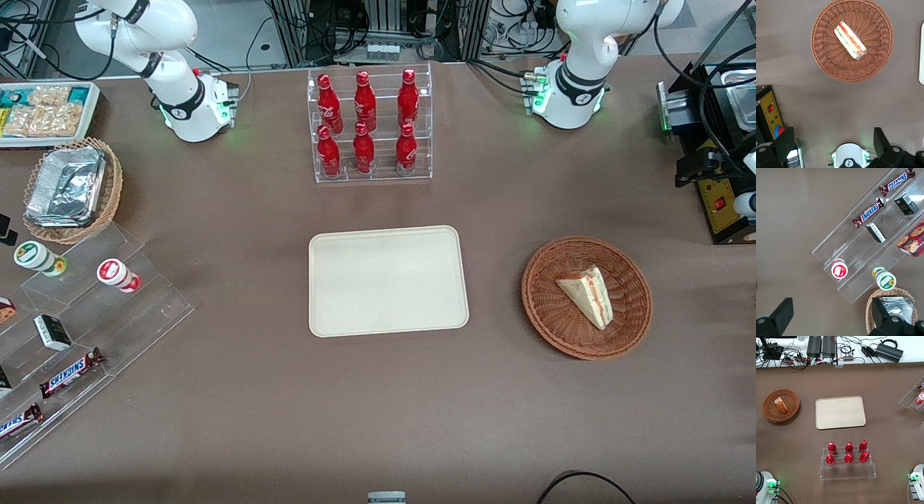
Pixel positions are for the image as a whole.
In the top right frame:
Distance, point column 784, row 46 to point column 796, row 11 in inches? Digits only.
5.3
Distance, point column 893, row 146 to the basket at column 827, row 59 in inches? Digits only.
18.3
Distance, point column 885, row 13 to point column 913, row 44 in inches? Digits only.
7.0
